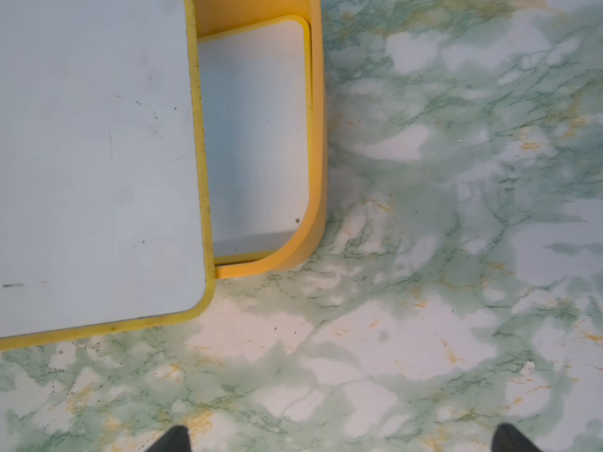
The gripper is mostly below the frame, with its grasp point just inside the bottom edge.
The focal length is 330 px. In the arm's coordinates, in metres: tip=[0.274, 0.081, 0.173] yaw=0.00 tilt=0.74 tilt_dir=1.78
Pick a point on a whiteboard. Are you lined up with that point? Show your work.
Whiteboard: at (23, 214)
Where the gripper would land if it went straight down: (370, 387)
Offset right in the image ≈ -0.177 m
Offset up in the image ≈ 0.091 m
Image right, in the arm's axes = (cos(yaw), sin(yaw)) = (cos(0.00), sin(0.00)) = (1.000, 0.000)
Image up, in the arm's axes = (-sin(yaw), cos(yaw)) = (0.000, 1.000)
Move = offset right * image right + offset up * image up = -0.177 * (1.000, 0.000) + 0.091 * (0.000, 1.000) = (-0.177, 0.091) m
Goal = tip + move = (0.274, 0.081) + (-0.177, 0.091) = (0.097, 0.172) m
Distance to move = sqrt((-0.177)^2 + 0.091^2) = 0.199 m
Lined up (within 0.02 m)? 0.199 >= 0.02, so no
